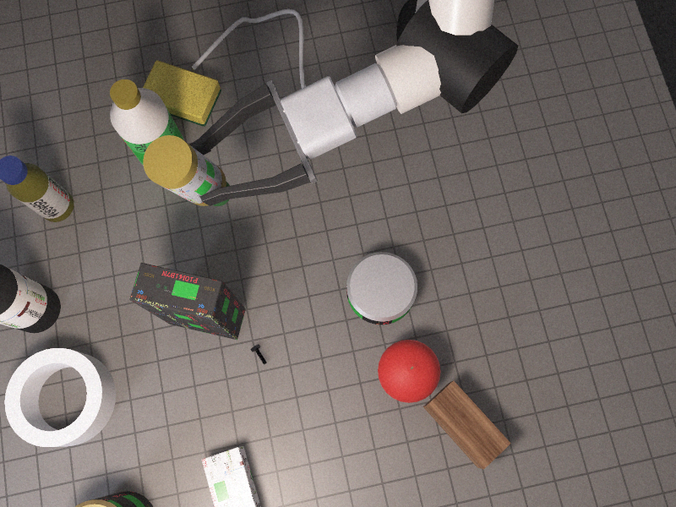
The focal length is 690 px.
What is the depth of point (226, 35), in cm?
94.2
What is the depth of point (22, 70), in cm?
93.7
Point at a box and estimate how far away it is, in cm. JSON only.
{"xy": [188, 301], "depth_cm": 68.5}
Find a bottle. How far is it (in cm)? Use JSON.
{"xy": [139, 117], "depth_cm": 76.6}
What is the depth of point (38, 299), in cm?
79.1
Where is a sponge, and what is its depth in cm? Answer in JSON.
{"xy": [184, 92], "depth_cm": 89.4}
